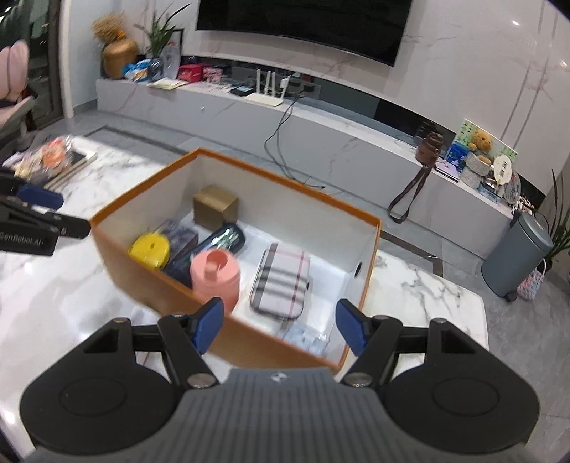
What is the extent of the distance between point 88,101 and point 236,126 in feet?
5.503

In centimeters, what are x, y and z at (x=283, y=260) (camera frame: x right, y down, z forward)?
(0.4, 2.5, 33.2)

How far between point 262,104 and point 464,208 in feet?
3.772

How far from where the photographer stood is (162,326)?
3.28 inches

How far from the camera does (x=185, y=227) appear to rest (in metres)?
0.377

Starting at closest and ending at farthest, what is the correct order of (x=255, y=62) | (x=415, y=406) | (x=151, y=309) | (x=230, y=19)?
(x=415, y=406), (x=151, y=309), (x=230, y=19), (x=255, y=62)

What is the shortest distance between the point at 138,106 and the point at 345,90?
1421mm

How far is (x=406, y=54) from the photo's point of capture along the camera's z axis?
974 mm

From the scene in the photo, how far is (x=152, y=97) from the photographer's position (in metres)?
1.454

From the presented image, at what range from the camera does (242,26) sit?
43.78 inches

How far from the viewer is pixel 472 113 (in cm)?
99.0

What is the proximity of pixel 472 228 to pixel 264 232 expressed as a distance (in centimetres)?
123.0

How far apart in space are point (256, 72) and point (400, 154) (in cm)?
93.2

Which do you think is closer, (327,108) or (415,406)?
(415,406)

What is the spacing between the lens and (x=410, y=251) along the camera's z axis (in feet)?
3.625

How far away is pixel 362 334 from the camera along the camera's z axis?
9.4 centimetres

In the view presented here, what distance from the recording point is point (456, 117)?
1052mm

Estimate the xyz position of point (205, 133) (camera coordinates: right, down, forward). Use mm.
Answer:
(-455, -648, 1480)

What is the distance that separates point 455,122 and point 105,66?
2392mm

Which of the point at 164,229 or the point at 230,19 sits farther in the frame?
the point at 230,19

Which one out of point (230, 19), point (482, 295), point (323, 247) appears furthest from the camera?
point (230, 19)

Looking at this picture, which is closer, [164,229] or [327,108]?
[164,229]

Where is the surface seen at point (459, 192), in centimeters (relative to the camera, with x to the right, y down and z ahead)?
(85.6, -23.1, 106.0)
